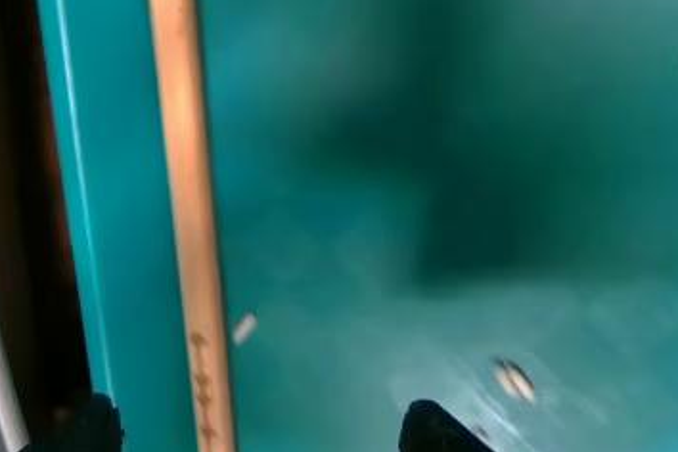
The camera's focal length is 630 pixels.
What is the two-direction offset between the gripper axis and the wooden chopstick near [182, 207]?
1.4 cm to the left / 1.9 cm up
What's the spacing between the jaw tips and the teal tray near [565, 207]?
6.3 cm
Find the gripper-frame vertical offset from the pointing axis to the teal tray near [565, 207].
2.6 cm up
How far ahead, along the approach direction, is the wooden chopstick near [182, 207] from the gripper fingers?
3.9 cm
